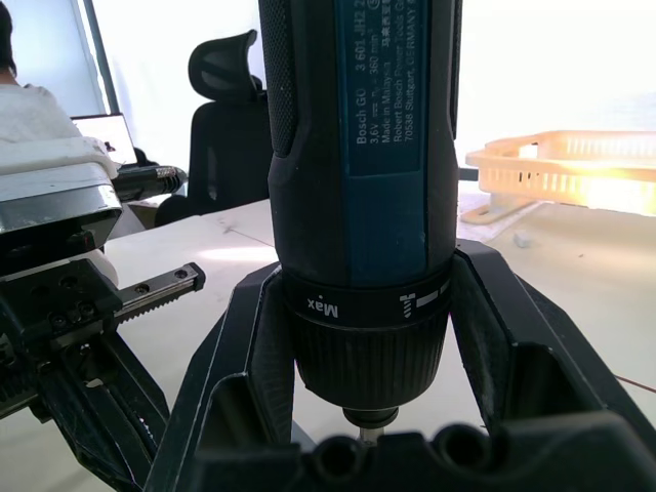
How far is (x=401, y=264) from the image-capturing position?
0.07 metres

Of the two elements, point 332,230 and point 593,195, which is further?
point 593,195

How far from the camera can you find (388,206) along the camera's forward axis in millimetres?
69

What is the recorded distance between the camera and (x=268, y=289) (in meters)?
0.08

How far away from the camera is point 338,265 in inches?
2.86

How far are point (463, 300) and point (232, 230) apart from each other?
0.49m

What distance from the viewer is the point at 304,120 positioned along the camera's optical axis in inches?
2.59

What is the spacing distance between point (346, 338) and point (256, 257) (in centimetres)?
37.9

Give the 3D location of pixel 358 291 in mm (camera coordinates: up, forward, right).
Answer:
(-9, 74, 5)

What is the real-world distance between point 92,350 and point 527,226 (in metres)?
0.49

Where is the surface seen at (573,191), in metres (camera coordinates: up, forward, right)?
(0.052, 0.397, 0.244)

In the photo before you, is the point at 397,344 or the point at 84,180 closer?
the point at 397,344

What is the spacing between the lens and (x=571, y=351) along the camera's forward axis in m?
0.06

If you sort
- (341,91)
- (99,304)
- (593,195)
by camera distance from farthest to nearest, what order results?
1. (593,195)
2. (99,304)
3. (341,91)

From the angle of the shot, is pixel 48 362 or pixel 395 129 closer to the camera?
pixel 395 129

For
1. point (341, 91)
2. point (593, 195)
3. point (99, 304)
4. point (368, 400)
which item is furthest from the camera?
point (593, 195)

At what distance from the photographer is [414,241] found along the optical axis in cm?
7.2

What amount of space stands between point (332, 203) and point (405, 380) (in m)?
0.04

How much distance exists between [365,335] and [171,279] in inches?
4.47

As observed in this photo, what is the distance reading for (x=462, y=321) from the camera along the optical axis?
0.08 m

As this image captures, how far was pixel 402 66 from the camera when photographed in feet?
0.20

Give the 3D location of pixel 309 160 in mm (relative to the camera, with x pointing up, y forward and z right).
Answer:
(14, 68, -3)

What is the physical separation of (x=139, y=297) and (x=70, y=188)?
0.05 meters
